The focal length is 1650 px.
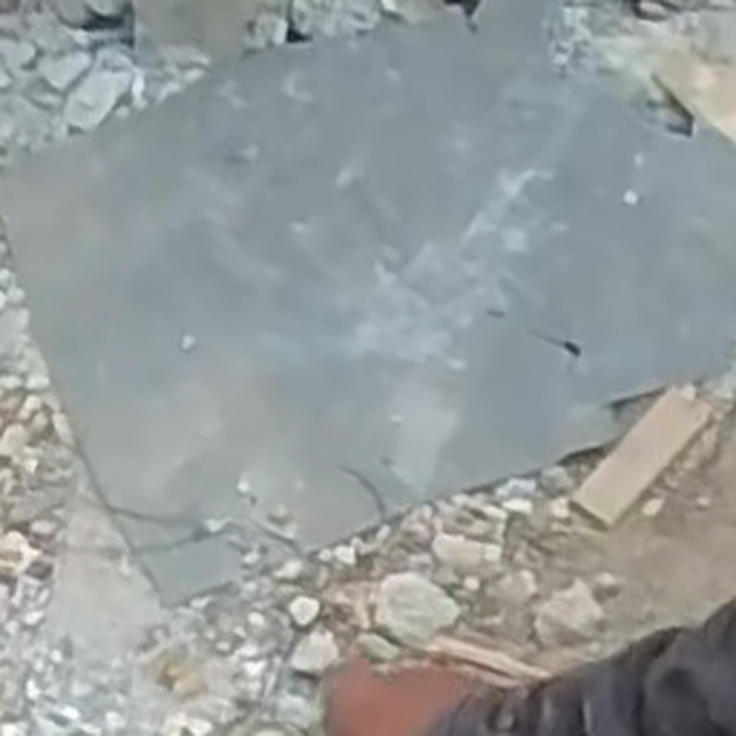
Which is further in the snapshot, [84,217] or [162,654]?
[84,217]

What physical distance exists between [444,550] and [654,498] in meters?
0.109

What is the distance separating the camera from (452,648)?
773mm

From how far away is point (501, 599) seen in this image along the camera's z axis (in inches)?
31.21

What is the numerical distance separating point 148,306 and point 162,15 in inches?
7.59

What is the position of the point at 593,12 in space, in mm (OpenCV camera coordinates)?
(141, -221, 1024)

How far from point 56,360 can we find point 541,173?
11.49 inches

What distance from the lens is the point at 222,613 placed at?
0.793m

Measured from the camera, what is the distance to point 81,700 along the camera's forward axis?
76.0 cm

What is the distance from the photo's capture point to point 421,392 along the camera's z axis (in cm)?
85.9

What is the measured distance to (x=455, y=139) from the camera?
3.121 ft

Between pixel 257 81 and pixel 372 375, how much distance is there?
0.208m

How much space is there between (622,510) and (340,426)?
0.147m

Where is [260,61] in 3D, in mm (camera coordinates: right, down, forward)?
(-64, -181, 969)

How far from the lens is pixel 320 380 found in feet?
2.825

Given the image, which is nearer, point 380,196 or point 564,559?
point 564,559

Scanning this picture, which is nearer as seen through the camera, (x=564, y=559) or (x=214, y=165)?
(x=564, y=559)

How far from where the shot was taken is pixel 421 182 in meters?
0.939

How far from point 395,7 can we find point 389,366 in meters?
0.263

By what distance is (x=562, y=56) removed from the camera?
3.252 feet

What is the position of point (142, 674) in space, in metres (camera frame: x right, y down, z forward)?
(-0.105, 0.143, 0.775)
